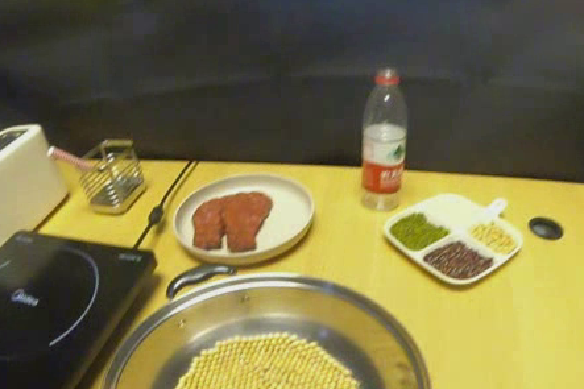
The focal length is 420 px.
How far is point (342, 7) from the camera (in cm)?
57.3
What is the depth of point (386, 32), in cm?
58.0
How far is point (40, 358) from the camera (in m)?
0.356
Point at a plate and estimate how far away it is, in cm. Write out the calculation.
Location: (284, 228)
Endpoints: (172, 220), (311, 220)
Span in pixels = 311 - 172 = 139 px
Actual span ≈ 21.1 cm
Depth = focal length · actual span / span in pixels = 420 · 21.1 / 139 = 63.8 cm
